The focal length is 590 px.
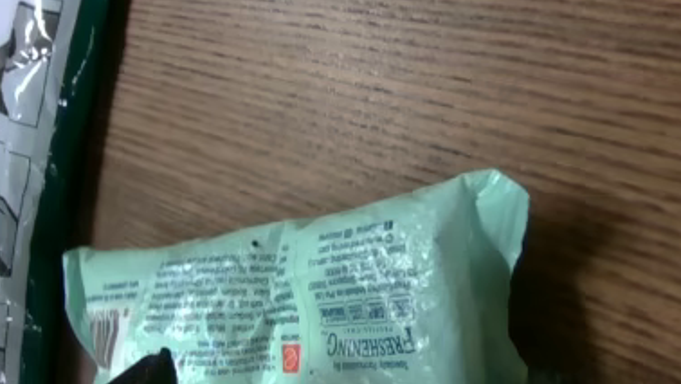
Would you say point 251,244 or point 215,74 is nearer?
point 251,244

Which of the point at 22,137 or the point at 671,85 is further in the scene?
the point at 22,137

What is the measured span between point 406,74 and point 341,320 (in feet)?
0.180

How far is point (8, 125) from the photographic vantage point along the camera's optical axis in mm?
179

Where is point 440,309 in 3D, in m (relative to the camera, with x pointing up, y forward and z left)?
(-0.019, 0.094, -0.016)

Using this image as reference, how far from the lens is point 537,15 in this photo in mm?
111

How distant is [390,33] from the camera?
12.8cm

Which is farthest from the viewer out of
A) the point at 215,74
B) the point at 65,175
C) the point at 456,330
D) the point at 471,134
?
the point at 65,175

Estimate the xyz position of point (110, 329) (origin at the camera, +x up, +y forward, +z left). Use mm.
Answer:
(-33, 141, 55)

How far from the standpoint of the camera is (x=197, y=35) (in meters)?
0.159

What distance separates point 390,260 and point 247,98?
0.230ft

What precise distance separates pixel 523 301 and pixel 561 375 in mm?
32

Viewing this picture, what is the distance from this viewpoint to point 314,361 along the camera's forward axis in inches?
4.21

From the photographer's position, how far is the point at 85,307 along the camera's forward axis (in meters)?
0.149

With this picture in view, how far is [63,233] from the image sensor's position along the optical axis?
18.7 centimetres

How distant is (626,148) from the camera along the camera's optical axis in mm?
104

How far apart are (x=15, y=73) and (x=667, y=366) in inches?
7.23

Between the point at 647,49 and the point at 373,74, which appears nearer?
the point at 647,49

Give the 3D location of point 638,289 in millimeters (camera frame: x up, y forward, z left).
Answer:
(-17, 104, -54)

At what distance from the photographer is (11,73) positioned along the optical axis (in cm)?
17.6

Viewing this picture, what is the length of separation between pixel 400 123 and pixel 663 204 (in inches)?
2.12

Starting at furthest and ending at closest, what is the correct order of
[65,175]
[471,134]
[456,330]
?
[65,175]
[471,134]
[456,330]

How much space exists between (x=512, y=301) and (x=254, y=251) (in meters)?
0.053
